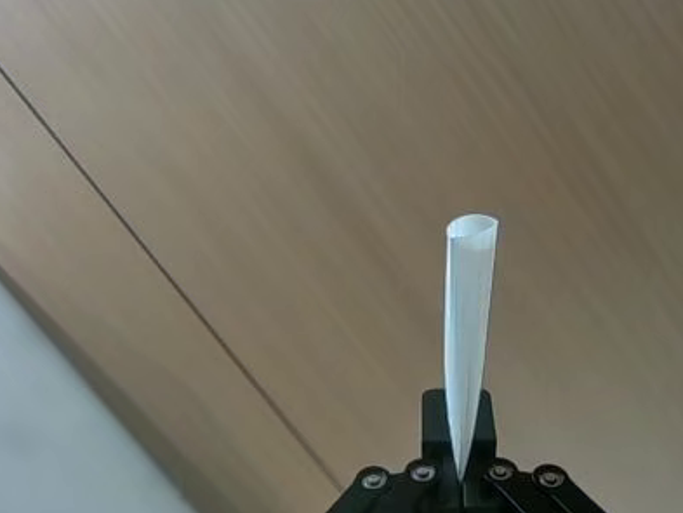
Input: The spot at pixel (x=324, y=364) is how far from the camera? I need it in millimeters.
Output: 594 millimeters, roughly.
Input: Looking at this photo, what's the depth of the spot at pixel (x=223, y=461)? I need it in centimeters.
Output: The depth is 81.4 centimeters.
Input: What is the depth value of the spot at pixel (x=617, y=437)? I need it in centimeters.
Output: Around 43.9 centimeters.
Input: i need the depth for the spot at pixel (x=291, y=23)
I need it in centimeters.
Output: Close to 41.7 centimeters.
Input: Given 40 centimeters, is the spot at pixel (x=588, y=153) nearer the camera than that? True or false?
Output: true
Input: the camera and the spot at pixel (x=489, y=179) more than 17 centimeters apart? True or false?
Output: true
